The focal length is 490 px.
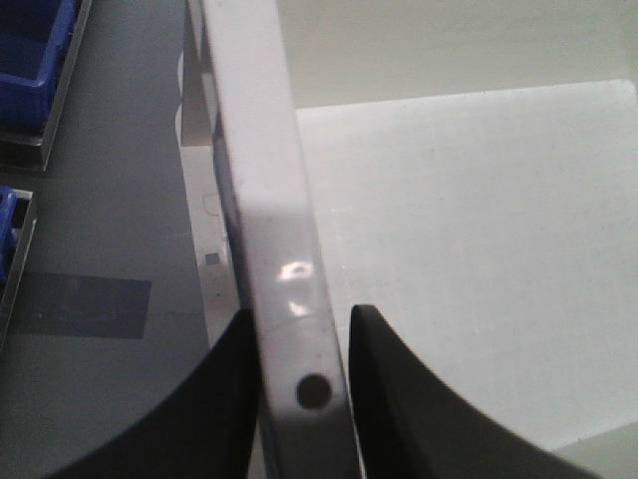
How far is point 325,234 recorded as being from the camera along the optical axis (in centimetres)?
32.4

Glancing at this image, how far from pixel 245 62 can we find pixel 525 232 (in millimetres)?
312

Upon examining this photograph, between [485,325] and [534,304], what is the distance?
43 millimetres

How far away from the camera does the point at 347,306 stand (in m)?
0.312

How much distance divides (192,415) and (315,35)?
0.211 metres

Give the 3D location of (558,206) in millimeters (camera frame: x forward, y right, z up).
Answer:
(372, 191, 10)

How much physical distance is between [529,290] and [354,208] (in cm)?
14.1

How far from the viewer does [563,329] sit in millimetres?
351

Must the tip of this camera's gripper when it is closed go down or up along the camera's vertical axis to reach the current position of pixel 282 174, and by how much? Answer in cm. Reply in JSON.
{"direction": "up", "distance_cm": 3.9}

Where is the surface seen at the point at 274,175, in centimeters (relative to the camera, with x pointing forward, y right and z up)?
(9.8, -0.6, 0.9)

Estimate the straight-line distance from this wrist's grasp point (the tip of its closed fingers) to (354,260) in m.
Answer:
0.206

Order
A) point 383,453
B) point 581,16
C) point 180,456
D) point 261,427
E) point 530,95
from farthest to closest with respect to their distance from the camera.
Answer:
point 530,95
point 581,16
point 261,427
point 383,453
point 180,456

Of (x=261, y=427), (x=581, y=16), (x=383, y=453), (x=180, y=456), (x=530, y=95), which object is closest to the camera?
(x=180, y=456)

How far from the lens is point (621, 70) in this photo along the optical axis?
392 millimetres

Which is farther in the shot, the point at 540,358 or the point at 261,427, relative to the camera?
the point at 540,358

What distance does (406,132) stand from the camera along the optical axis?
1.149 feet

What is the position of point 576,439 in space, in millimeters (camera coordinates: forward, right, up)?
(336, 185, -151)

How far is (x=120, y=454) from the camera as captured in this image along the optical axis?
6.3 cm

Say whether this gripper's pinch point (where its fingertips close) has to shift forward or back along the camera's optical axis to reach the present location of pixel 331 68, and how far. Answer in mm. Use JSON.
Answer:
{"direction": "forward", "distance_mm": 166}

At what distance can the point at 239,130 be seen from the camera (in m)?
0.100

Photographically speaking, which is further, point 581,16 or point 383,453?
point 581,16

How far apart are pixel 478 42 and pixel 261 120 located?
0.243m

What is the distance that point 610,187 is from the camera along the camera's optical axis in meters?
0.389

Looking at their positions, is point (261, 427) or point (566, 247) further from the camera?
point (566, 247)

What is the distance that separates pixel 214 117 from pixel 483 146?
0.988 ft

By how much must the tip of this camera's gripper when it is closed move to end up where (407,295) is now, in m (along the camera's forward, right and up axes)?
(0.206, 0.067, -0.021)

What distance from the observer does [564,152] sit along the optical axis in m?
0.384
